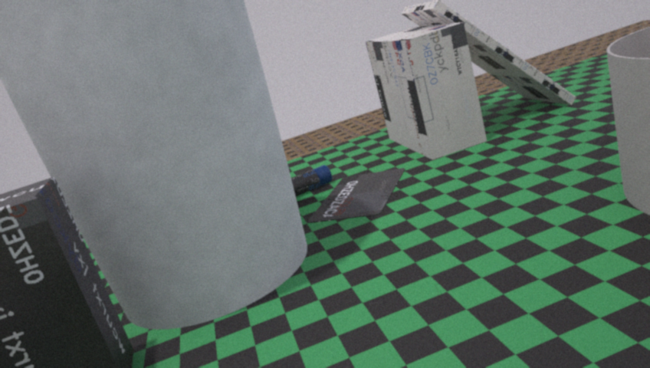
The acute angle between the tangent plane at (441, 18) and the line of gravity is 44°.
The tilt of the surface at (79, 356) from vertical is 0°.
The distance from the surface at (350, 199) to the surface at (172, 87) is 180 millimeters.
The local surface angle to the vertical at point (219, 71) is 2°.
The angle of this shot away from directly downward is 73°.
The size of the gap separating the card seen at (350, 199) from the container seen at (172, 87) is 14 millimeters.
